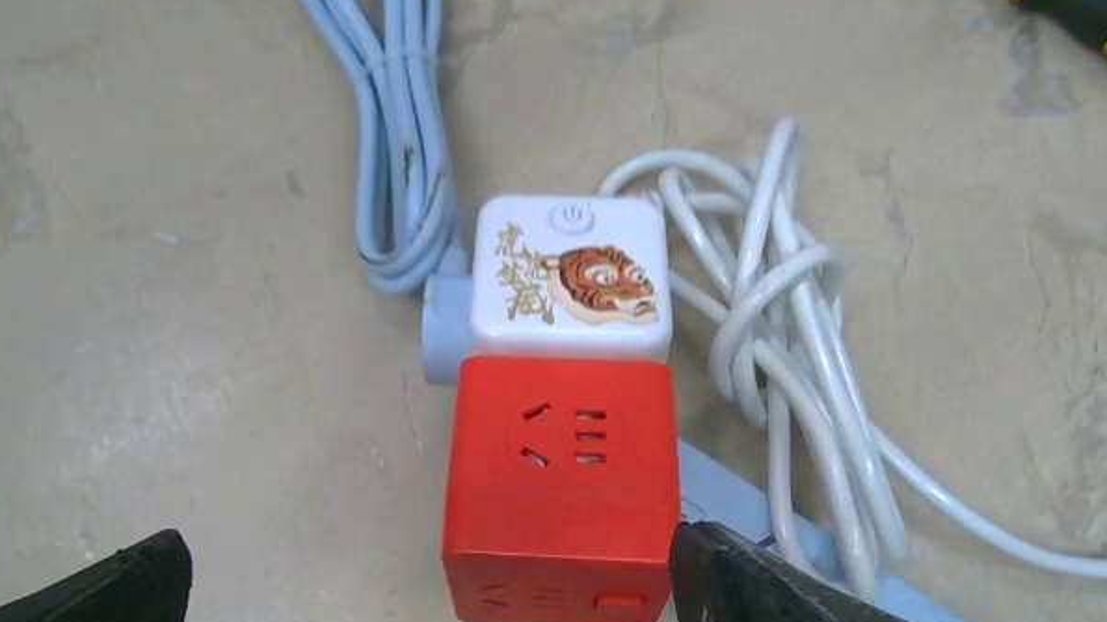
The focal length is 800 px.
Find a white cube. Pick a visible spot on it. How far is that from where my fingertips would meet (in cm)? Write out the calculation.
Where the fingertips would meet: at (441, 535), depth ≈ 14.8 cm
White cube: at (568, 252), depth ≈ 23.0 cm
Forward = object depth - fingertip depth = 23.0 - 14.8 = 8.2 cm
Right of the fingertips ≈ 3.2 cm
Down from the fingertips ≈ -6.8 cm
Total distance = √(forward² + right² + down²) = √(8.2² + 3.2² + (-6.8)²) = 11.1 cm
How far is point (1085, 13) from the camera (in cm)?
30.7
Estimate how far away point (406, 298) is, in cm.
30.5
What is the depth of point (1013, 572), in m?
0.292
